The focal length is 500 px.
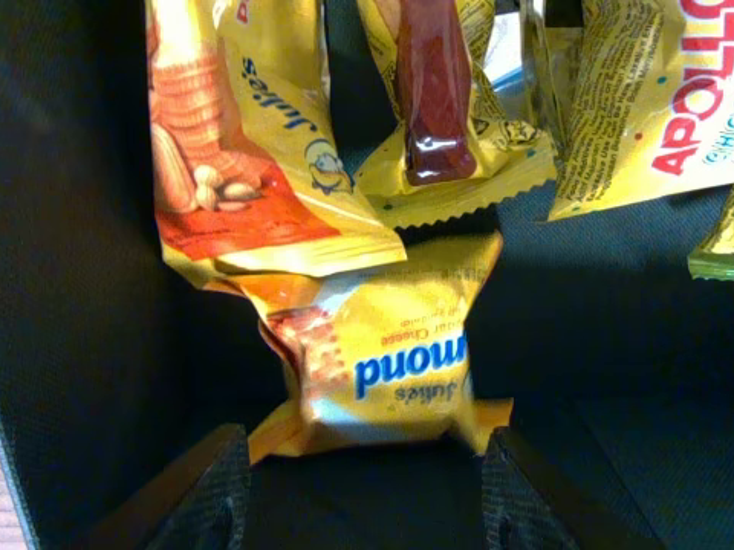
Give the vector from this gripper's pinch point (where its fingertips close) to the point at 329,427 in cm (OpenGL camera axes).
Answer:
(-0.7, -0.3, -2.6)

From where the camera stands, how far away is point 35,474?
0.267 feet

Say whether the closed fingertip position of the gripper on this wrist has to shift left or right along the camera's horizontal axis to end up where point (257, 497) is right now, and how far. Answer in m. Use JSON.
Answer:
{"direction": "left", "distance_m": 0.024}

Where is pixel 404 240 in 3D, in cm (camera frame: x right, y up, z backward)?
(1.0, 0.9, -13.2)

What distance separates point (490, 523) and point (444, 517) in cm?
2.2

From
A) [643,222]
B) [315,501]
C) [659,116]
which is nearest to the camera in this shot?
[659,116]

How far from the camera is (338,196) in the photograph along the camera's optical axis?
10.0 centimetres

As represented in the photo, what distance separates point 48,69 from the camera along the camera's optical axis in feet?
0.287

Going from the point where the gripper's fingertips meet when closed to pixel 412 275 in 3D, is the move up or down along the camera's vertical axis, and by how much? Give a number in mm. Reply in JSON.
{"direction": "up", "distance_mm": 34}

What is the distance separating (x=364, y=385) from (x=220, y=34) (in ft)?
0.265

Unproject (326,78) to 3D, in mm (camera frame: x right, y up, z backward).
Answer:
(-10, 50, -126)

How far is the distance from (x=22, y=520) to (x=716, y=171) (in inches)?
5.70

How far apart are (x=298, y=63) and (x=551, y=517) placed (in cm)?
10.3

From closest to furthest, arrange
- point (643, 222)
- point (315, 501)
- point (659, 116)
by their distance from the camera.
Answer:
point (659, 116) → point (315, 501) → point (643, 222)

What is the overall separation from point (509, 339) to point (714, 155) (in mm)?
72

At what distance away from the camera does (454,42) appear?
94mm

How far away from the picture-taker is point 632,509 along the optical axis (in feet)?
0.365

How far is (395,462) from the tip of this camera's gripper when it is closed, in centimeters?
3.4

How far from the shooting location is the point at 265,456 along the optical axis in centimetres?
12.7

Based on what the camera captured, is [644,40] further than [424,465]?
No

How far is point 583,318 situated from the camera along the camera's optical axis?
0.147 metres

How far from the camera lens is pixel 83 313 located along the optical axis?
9.6 centimetres

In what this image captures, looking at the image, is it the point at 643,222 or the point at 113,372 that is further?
the point at 643,222

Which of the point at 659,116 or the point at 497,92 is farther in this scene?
the point at 497,92

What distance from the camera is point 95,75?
102 mm

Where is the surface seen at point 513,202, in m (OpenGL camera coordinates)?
(0.040, 0.020, -0.137)

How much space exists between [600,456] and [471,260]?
0.199ft
